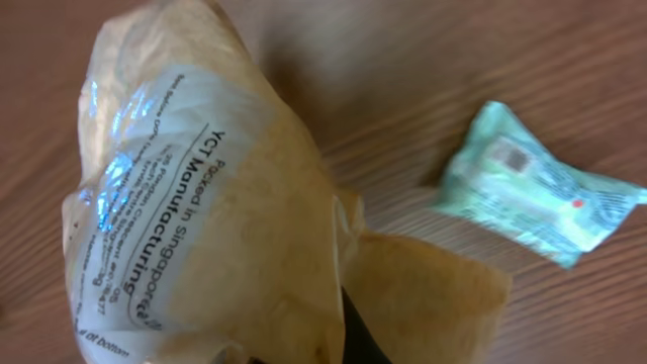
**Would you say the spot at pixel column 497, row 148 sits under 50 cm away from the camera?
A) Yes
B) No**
A)

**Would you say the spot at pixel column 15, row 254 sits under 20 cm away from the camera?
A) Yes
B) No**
B)

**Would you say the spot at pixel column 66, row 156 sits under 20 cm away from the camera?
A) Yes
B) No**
B)

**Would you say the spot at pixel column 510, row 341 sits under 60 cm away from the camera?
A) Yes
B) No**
A)

